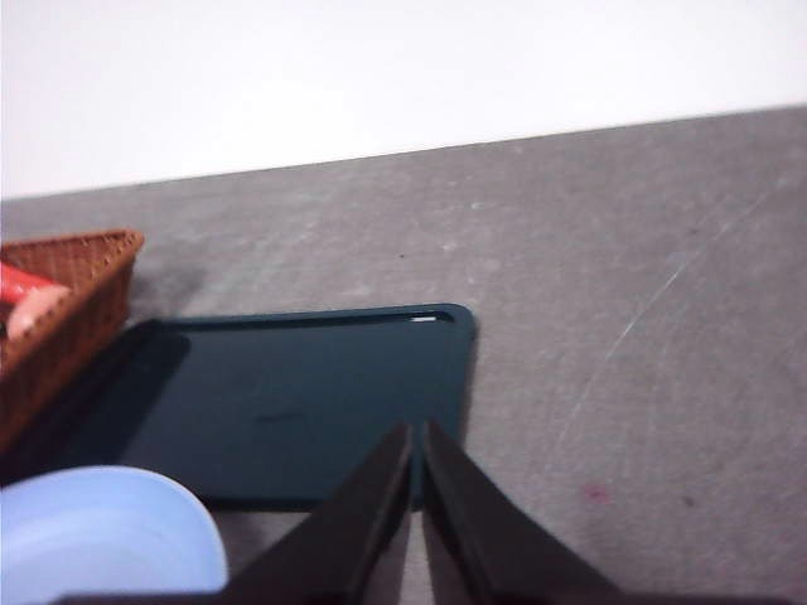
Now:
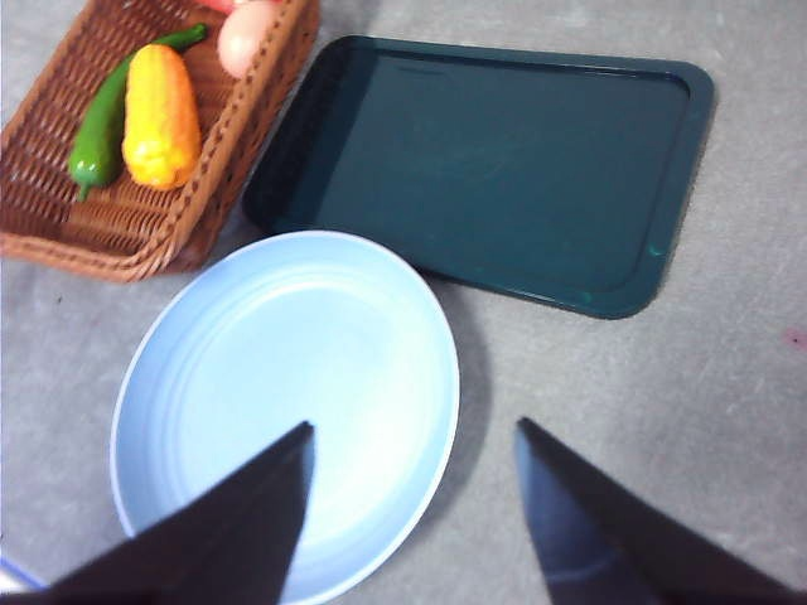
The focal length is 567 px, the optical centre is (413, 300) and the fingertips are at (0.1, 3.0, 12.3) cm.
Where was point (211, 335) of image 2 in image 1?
out of view
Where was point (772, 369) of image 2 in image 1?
[581, 527]
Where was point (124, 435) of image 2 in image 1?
out of view
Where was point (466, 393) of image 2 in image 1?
out of view
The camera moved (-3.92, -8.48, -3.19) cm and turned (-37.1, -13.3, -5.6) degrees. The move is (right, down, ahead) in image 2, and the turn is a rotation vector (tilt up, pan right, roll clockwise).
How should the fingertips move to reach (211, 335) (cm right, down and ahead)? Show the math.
In image 1: out of view, so can't triangulate
Depth ≈ 34.8 cm
Right of the camera = (x − centre x) × depth / focal length = (211 − 413) × 34.8 / 567 = -12.4 cm
Down from the camera = (y − centre y) × depth / focal length = (335 − 300) × 34.8 / 567 = 2.1 cm
Offset = (right, down, depth) − fingertips = (-12.4, 2.1, 34.8) − (0.1, 3.0, 12.3) = (-12.5, -0.9, 22.5) cm
Is that point where the fingertips would close? no
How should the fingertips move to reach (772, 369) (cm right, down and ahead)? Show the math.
In image 1: (581, 527)
Lens distortion: small
Without the rotation = (581, 527) rotated by (37.1, 13.3, 5.6) degrees = (722, 170)
Disparity in y = 170 − 369 = -199 px
Pixels from centre = 170 − 300 = -130 px
Depth = (focal length × move down − pixels from centre × move ahead) / disparity = (567 × (-8.48) − (-130) × (-3.19)) / (-199) = (-4808.16 − 414.7) / (-199) = -5222.86 / (-199) = 26.2 cm
Right of the camera ≈ 16.4 cm
Down from the camera ≈ 3.2 cm
Offset = (right, down, depth) − fingertips = (16.4, 3.2, 26.2) − (0.1, 3.0, 12.3) = (16.3, 0.2, 13.9) cm
Is that point where the fingertips would close? no
